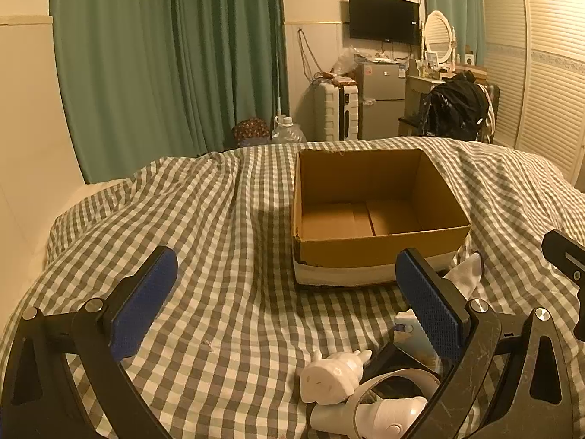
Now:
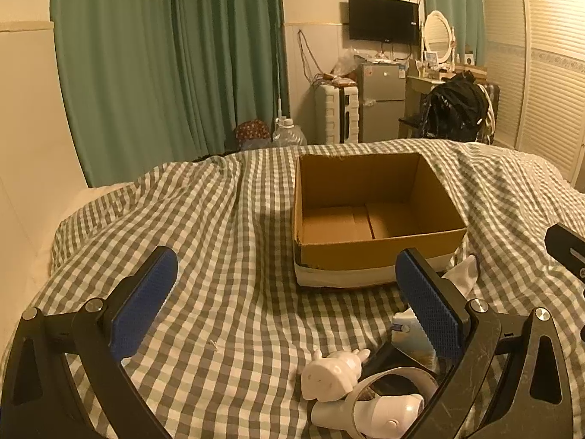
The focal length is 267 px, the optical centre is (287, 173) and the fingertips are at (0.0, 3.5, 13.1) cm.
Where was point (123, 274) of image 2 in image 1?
[116, 270]
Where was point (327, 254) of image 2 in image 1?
[327, 251]
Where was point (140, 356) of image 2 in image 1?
[134, 356]
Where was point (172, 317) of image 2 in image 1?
[165, 315]
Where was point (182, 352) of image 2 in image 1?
[175, 352]
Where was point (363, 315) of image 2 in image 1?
[364, 314]
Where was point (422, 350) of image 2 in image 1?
[425, 351]
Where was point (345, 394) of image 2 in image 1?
[346, 397]
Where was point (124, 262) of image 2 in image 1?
[118, 258]
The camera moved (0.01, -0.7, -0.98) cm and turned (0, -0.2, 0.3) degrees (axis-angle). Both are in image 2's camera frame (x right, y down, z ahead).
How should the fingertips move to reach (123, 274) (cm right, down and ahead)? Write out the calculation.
In image 1: (116, 270)
Lens distortion: too large to triangulate
Depth ≈ 23.5 cm
Right of the camera ≈ -17.9 cm
Down from the camera ≈ 10.9 cm
From the fingertips = (right, down, depth) - fingertips = (-17.9, 10.9, 23.5) - (0.0, 3.5, 13.1) = (-17.9, 7.4, 10.4) cm
Between the fingers? no
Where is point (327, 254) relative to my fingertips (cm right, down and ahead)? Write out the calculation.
In image 1: (327, 251)
Lens distortion: small
Without the rotation = (327, 251) rotated by (0, 0.2, -0.3) degrees = (328, 251)
Parallax in y = 251 - 254 = -3 px, too small to triangulate
Depth ≈ 28.1 cm
Right of the camera ≈ 4.5 cm
Down from the camera ≈ 8.9 cm
From the fingertips = (right, down, depth) - fingertips = (4.5, 8.9, 28.1) - (0.0, 3.5, 13.1) = (4.5, 5.4, 15.0) cm
Between the fingers? no
